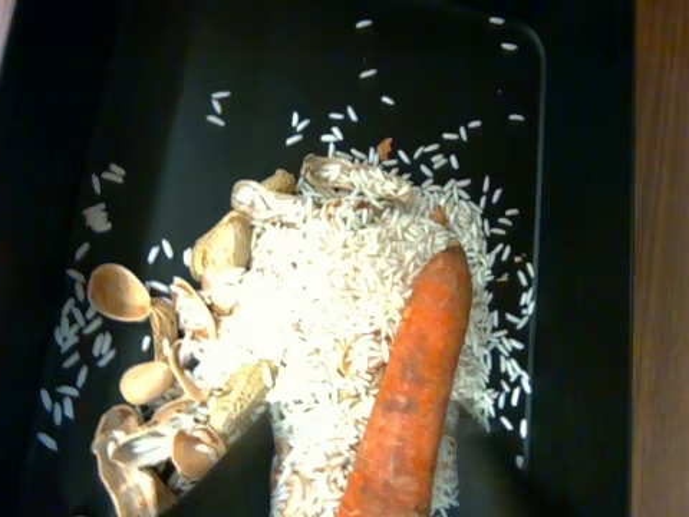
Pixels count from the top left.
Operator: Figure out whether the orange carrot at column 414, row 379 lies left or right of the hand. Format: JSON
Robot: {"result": "right"}
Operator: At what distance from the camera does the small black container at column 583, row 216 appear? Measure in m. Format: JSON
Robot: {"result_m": 0.174}
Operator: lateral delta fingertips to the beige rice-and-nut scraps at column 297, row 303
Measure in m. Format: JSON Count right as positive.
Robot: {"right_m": -0.022}
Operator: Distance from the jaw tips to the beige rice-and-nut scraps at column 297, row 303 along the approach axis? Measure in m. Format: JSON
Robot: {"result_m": 0.058}
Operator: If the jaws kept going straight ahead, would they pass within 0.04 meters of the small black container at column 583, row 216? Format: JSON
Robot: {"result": false}
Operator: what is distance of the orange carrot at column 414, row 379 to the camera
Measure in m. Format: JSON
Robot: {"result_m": 0.142}
